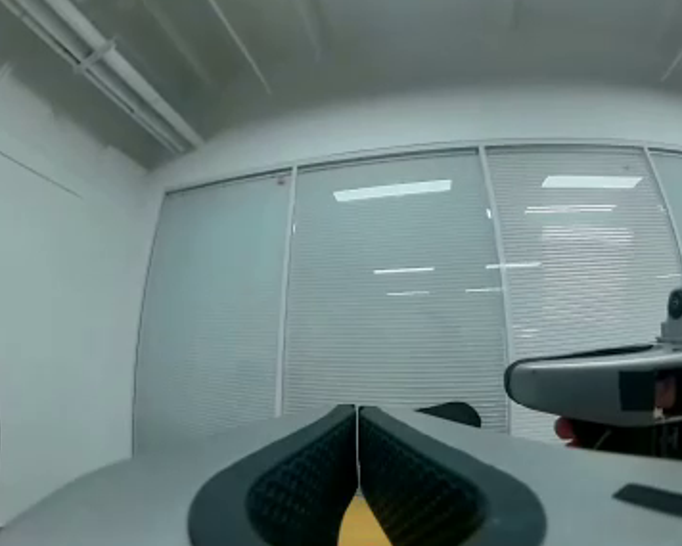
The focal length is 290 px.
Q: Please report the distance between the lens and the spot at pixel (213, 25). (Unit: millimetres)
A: It's about 1736 millimetres away.
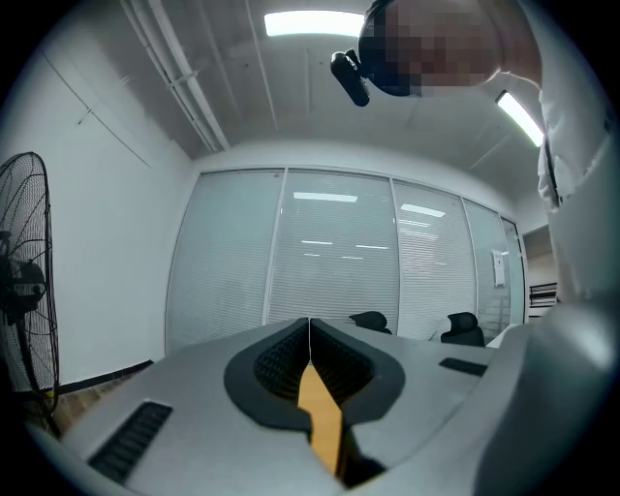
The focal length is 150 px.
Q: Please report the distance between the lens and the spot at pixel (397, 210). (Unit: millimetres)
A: It's about 1263 millimetres away.
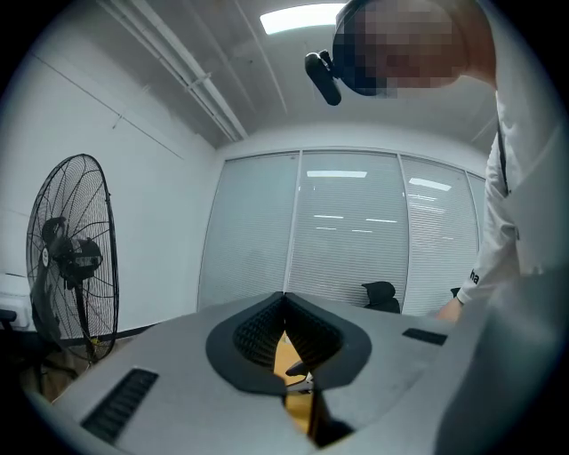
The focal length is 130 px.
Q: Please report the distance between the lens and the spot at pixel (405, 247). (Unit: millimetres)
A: It's about 938 millimetres away.
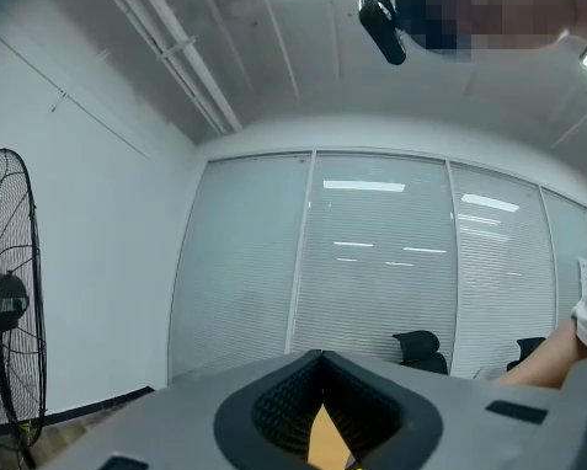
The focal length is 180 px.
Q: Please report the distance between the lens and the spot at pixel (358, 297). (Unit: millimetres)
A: It's about 1057 millimetres away.
